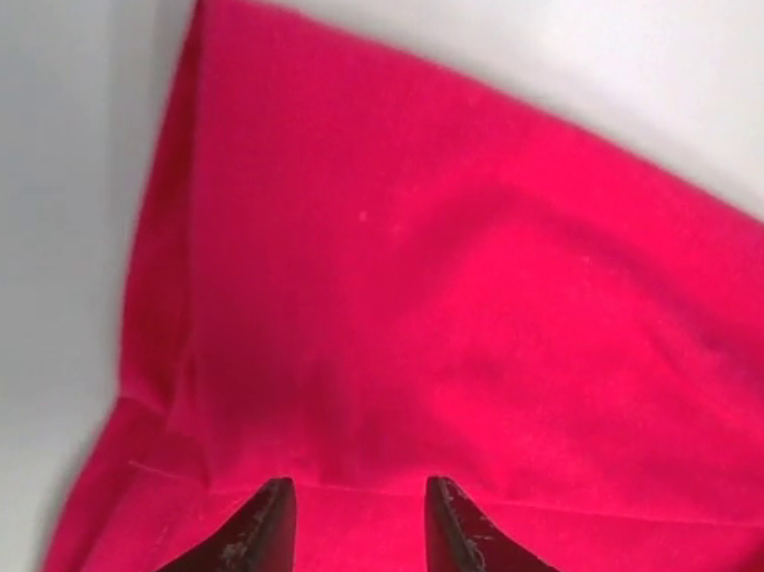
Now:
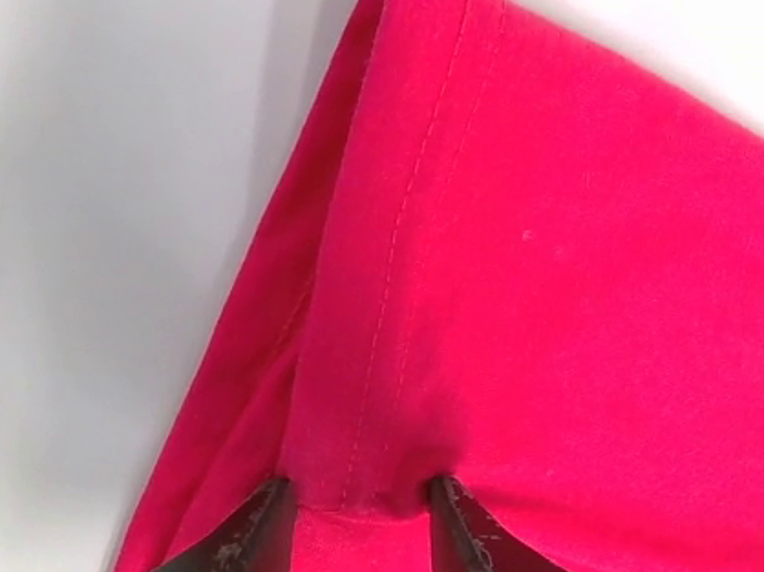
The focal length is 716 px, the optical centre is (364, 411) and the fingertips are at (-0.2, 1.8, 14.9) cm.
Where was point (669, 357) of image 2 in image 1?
[509, 308]
